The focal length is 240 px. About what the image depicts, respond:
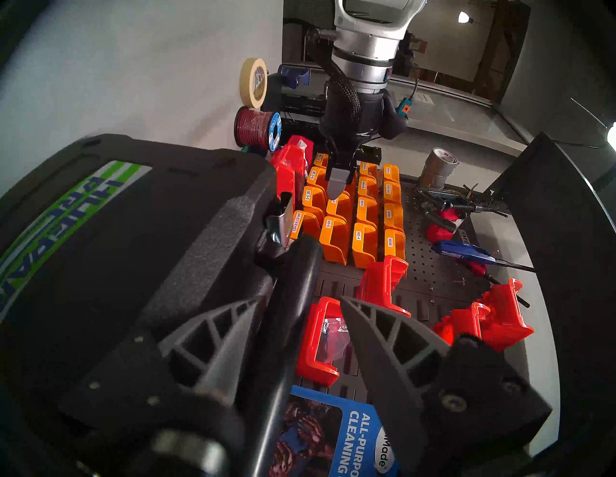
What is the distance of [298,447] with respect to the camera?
0.672ft

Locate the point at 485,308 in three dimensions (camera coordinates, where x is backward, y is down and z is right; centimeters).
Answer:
(-35.8, 12.4, 30.8)

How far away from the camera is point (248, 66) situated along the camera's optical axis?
479 millimetres

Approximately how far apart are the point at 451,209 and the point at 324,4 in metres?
1.480

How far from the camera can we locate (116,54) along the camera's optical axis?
0.642 feet

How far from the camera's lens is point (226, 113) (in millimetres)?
473

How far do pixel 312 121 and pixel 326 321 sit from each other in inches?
26.26

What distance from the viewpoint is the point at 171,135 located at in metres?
0.335

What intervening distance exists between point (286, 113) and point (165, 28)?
565 mm

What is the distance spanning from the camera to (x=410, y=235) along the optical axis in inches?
26.29

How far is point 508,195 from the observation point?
0.752 meters

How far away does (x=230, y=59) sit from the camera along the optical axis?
425mm

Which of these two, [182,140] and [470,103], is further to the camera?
[470,103]

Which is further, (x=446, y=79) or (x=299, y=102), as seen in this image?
(x=446, y=79)

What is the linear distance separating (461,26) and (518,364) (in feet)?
17.071

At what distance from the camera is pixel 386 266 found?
1.302ft

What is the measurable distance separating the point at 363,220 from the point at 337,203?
8.6 centimetres

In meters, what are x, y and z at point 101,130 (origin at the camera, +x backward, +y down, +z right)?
(-0.216, -0.116, -0.223)

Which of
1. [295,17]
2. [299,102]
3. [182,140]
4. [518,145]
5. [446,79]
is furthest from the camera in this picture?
[446,79]

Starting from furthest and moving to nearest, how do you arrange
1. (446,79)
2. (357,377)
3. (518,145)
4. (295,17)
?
(446,79) > (295,17) > (518,145) > (357,377)

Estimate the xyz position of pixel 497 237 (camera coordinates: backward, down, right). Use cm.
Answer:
(-77.6, 0.4, 71.5)

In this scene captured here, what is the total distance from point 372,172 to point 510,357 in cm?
64.1

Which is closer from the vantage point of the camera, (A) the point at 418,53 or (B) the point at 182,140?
(B) the point at 182,140
